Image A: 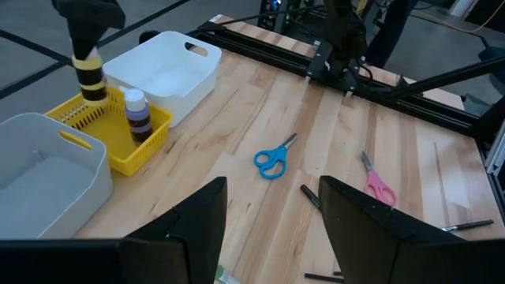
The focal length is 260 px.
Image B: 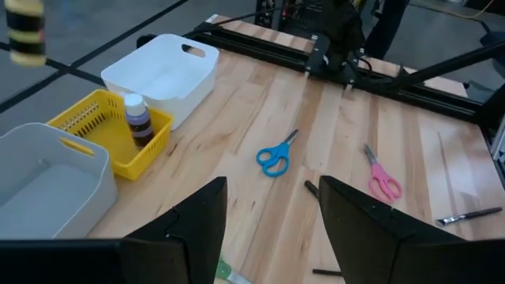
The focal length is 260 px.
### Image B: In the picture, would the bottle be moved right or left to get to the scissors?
Right

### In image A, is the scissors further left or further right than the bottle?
Right

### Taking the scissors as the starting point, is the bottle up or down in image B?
Up

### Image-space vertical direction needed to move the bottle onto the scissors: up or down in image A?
Down

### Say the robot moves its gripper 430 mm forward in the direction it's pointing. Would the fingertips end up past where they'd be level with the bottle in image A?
Yes

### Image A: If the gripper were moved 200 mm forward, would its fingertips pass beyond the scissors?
No

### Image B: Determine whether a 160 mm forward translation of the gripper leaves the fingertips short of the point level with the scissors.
Yes

